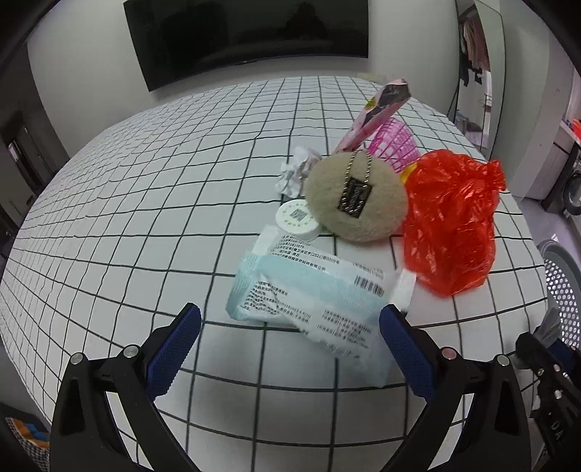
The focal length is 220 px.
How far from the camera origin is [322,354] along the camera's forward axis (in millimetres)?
126

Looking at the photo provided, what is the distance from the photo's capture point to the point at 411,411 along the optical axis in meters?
0.094

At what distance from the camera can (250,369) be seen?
0.405 ft

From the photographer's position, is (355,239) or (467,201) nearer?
(467,201)

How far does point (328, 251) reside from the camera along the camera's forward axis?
17.0 centimetres

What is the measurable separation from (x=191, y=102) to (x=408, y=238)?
61.5cm

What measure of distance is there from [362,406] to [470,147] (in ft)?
1.304

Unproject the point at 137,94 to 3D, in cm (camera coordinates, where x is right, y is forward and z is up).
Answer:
(-112.6, 106.4, 108.5)

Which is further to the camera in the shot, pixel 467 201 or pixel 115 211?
pixel 115 211

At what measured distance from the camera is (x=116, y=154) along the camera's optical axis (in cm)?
35.9

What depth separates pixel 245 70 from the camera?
3.377 feet

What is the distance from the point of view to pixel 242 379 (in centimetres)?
12.0

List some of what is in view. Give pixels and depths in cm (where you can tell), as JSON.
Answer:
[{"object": "red plastic bag", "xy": [450, 221], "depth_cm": 10.9}, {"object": "pink mesh basket", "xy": [393, 145]}, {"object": "white round lid", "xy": [296, 217], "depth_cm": 17.7}, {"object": "chain tag", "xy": [356, 196]}, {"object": "grid-patterned tablecloth", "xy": [145, 181], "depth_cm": 26.2}, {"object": "pink package", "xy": [377, 112], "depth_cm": 15.4}]

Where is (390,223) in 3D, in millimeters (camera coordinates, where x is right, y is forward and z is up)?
(68, 140, 13)

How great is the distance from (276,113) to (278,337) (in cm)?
34.9

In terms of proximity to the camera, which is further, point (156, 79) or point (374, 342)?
point (156, 79)

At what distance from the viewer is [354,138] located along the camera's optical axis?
6.97 inches

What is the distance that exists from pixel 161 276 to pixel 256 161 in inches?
6.48
